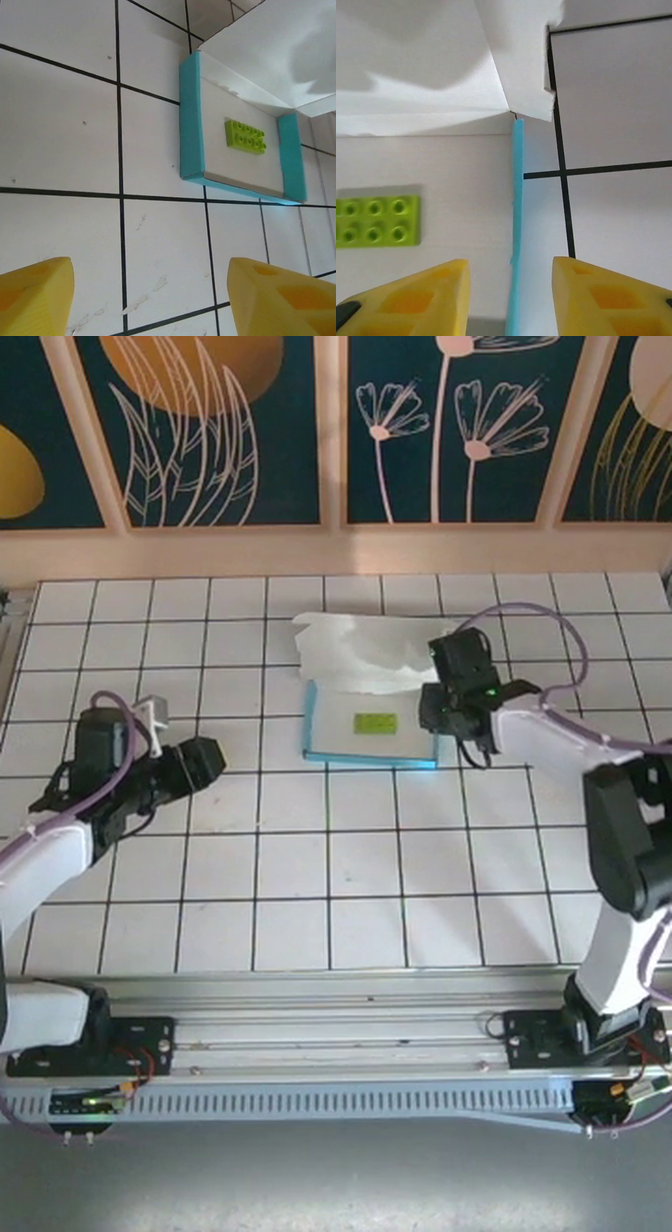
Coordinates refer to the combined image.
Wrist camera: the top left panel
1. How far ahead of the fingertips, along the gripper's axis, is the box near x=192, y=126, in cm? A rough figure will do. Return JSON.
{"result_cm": 19}
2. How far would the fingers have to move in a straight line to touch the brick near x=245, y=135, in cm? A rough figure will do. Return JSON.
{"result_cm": 28}
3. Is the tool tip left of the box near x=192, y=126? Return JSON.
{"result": true}
